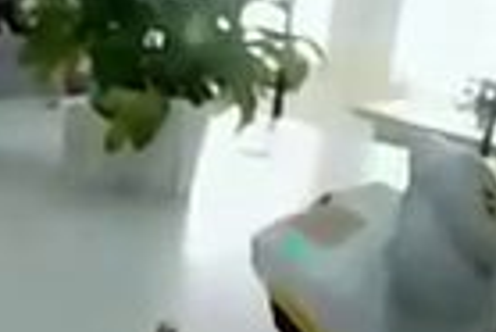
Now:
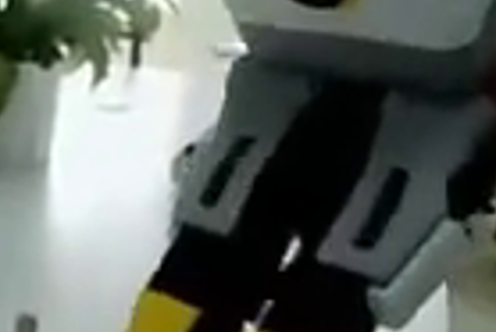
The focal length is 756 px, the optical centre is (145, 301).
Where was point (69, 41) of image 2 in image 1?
[220, 82]
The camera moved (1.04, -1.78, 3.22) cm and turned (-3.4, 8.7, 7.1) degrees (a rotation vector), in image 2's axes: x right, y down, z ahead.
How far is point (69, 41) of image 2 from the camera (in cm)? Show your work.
Same point in image 1: (220, 82)
Lens distortion: too large to triangulate
Depth by eye ≈ 82.5 cm
